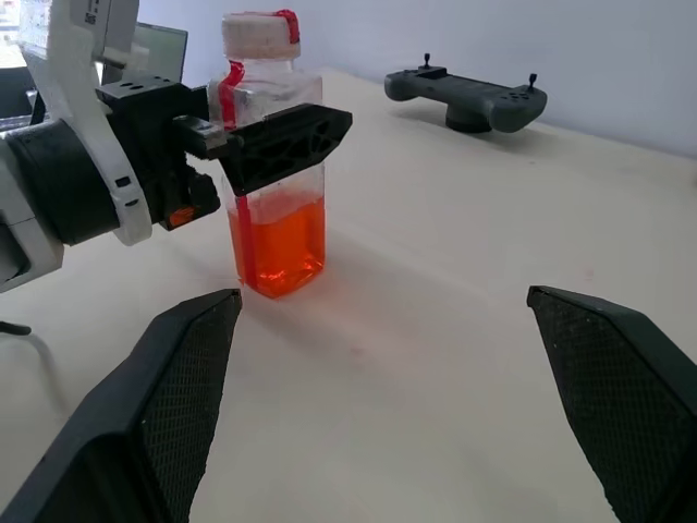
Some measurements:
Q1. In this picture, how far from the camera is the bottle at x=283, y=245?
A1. 27.7cm.

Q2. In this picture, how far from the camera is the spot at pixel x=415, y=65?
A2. 70.6cm.

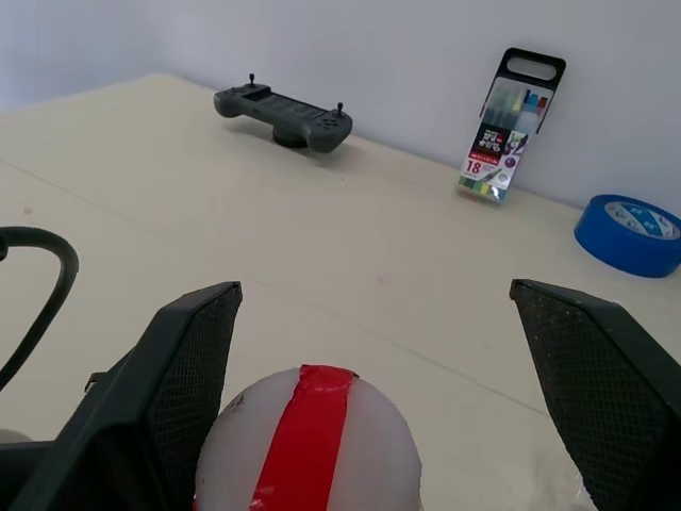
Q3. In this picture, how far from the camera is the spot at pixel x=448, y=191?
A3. 59.7cm.

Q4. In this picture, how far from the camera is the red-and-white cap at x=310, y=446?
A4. 6.7cm.

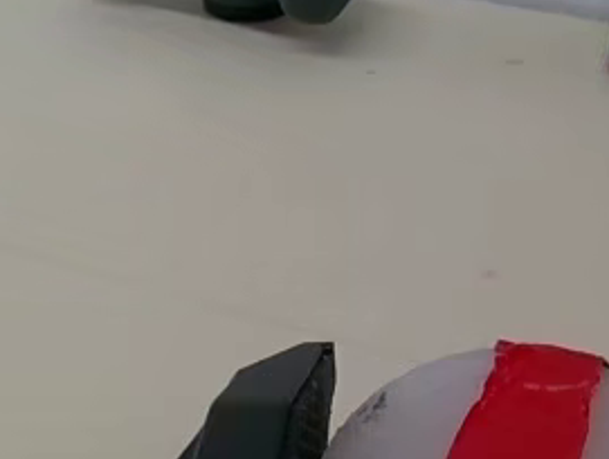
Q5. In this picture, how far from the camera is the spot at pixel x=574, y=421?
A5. 7.7cm.

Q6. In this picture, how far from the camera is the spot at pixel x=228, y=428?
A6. 7.6cm.

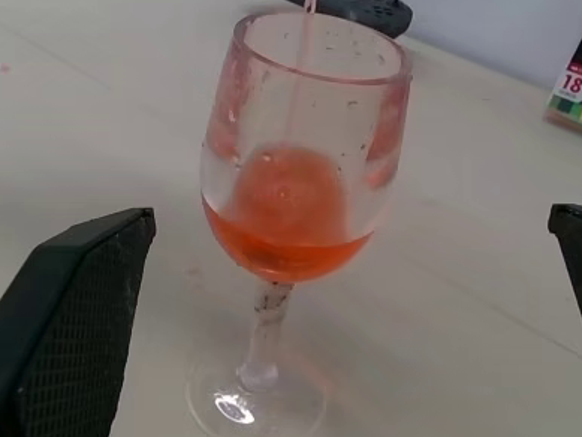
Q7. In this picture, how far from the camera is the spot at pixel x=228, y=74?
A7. 19.7cm.

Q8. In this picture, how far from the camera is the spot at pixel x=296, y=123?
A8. 18.9cm.

